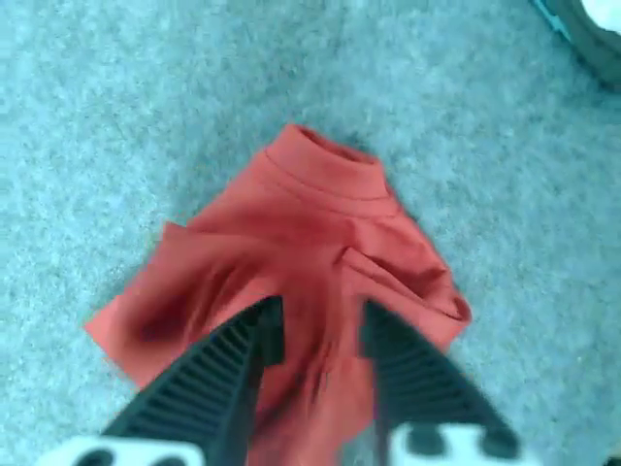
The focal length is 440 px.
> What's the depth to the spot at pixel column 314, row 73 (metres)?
0.23 metres, roughly.
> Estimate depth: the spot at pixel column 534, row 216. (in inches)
Estimated at 9 inches.
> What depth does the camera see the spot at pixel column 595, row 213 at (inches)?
The depth is 9 inches.
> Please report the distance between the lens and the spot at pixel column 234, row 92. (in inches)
Its depth is about 9 inches.
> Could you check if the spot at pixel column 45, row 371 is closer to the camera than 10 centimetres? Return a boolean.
false
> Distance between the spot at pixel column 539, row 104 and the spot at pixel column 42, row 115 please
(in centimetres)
Straight line: 27 centimetres.
